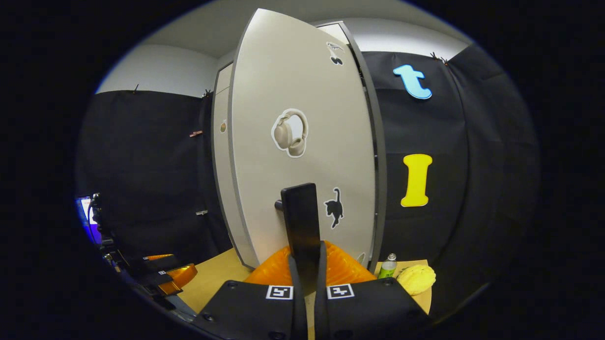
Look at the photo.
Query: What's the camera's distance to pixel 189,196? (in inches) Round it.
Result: 35 inches
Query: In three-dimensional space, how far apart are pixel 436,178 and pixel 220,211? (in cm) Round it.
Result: 127 centimetres
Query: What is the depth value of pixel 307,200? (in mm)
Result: 121 millimetres
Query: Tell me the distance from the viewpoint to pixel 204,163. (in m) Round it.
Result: 0.90 metres
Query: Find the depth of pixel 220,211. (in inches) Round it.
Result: 36 inches
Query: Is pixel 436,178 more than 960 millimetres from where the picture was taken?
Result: No
